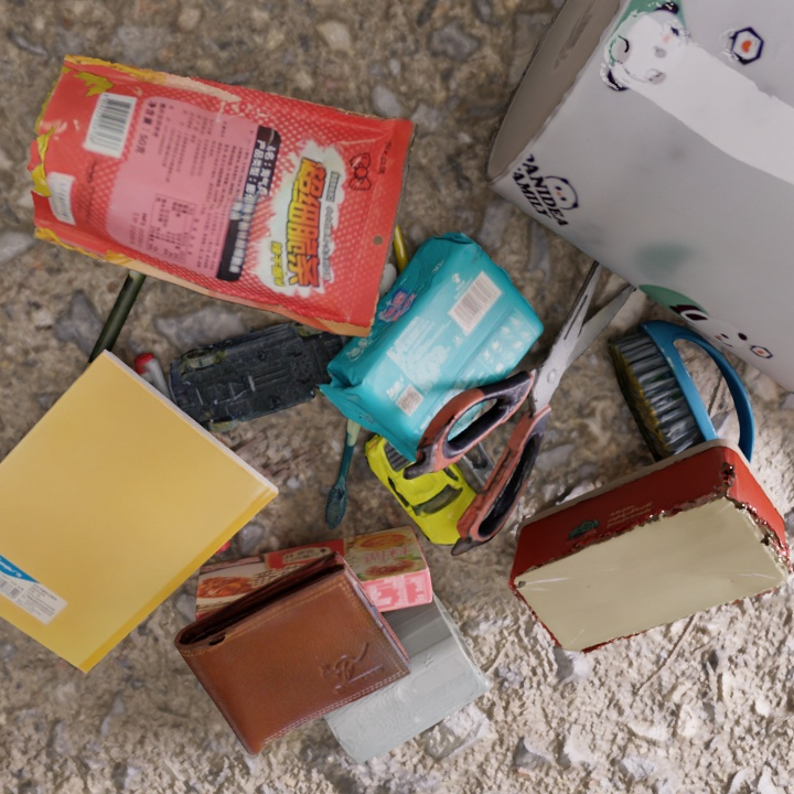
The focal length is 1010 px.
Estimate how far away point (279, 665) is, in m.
0.619
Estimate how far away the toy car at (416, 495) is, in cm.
69.1
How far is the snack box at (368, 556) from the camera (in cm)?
67.9
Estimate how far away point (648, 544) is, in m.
0.625
